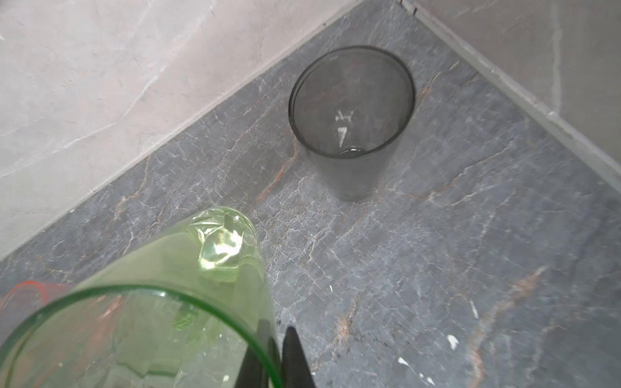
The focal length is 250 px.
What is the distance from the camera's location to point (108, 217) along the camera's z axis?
0.35 meters

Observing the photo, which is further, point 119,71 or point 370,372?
point 119,71

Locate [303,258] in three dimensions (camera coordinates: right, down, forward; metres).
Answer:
(-0.010, 0.070, 0.289)

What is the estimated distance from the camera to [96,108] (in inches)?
11.91

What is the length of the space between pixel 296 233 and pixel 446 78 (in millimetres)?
248

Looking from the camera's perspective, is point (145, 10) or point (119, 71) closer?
point (145, 10)

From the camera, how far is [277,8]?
1.127ft

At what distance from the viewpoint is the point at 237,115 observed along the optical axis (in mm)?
364

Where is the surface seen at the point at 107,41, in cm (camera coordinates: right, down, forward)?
(-23.2, -16.4, 25.8)

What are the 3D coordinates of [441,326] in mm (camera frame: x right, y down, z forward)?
(119, 115, 252)

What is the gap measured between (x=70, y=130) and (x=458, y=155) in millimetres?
488

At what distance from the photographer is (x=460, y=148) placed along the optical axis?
29.6 centimetres

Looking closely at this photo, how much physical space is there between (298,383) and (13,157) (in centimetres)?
46.4

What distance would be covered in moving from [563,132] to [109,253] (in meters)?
0.60

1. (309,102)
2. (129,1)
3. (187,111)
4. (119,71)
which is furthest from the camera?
(187,111)

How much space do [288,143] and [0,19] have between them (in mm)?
307

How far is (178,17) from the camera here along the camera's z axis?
28.2 centimetres

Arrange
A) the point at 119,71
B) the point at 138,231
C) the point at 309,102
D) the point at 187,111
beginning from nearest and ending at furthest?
the point at 309,102
the point at 119,71
the point at 138,231
the point at 187,111

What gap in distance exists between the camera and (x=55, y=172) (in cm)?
33.5

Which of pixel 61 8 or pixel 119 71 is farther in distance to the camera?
pixel 119 71

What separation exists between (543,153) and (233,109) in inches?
14.36

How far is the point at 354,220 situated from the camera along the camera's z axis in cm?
29.2

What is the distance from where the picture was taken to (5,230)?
35.7 centimetres
